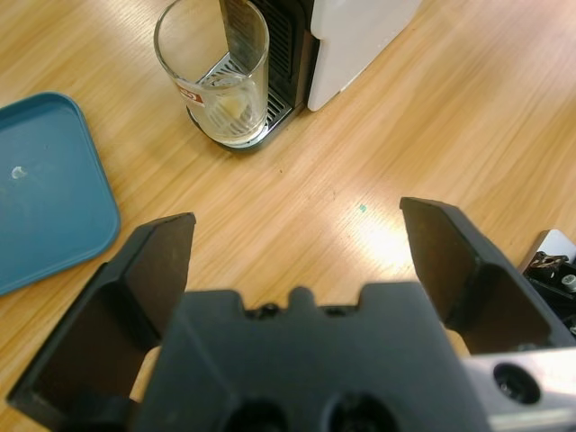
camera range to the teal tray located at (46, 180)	24.8 cm
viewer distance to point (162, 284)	8.9 cm
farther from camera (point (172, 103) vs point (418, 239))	Point (172, 103)
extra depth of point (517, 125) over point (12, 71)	4.9 cm
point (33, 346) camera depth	23.0 cm
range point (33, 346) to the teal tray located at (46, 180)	15.1 cm
